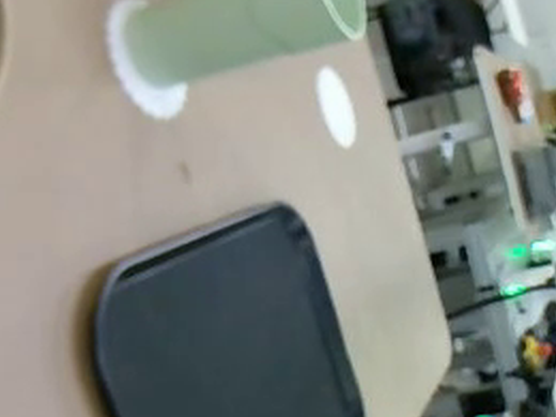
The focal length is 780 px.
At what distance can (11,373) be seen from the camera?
1.296 feet

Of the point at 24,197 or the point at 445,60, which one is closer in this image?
the point at 24,197

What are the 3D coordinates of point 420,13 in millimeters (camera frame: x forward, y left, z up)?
(3247, -583, 838)

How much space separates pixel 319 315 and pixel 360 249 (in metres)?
0.174

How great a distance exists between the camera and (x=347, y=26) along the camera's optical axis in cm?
54.1

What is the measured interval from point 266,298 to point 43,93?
27.5 cm

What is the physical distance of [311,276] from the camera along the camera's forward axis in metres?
0.745

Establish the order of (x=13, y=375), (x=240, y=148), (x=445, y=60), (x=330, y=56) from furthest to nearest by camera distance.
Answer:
(x=445, y=60), (x=330, y=56), (x=240, y=148), (x=13, y=375)

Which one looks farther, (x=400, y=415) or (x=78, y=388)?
(x=400, y=415)

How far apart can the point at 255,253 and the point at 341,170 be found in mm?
268

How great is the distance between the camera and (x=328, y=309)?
746 mm

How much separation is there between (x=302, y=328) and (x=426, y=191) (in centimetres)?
277.3

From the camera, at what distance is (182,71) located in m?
0.571

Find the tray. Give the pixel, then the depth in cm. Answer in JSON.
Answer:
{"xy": [229, 385], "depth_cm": 57.5}

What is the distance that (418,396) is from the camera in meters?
0.943

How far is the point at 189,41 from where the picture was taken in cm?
54.5

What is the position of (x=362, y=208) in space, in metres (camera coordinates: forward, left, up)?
(0.926, -0.099, 0.000)

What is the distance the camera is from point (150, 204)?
55.0 cm
